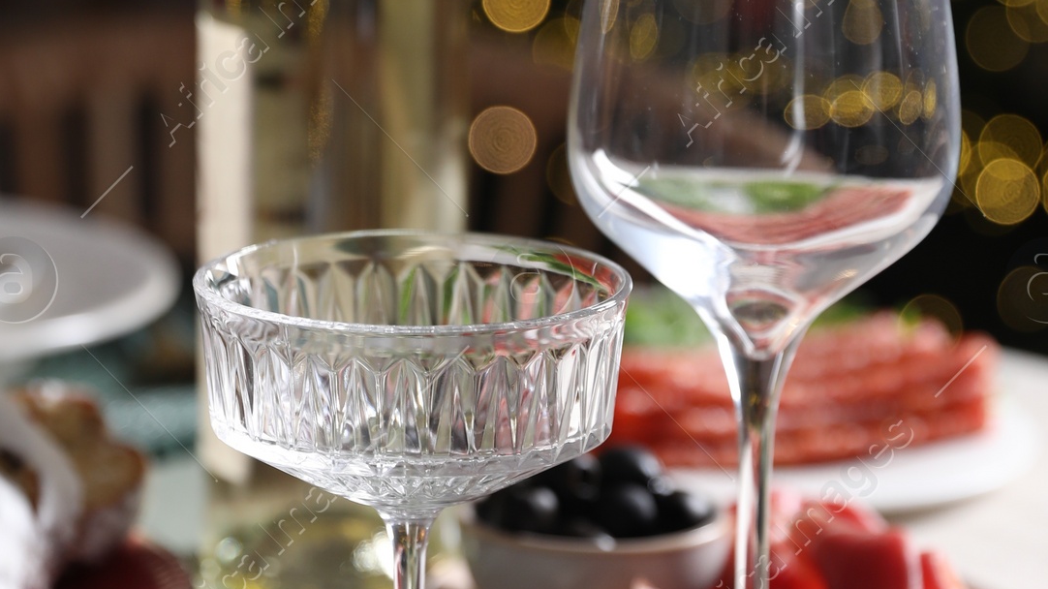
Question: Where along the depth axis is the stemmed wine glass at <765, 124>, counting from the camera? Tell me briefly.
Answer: Looks like 0.785 m.

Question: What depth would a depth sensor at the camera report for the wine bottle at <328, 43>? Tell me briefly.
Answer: About 0.944 m.

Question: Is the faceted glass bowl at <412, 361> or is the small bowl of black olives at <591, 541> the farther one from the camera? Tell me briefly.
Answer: Farther: the small bowl of black olives

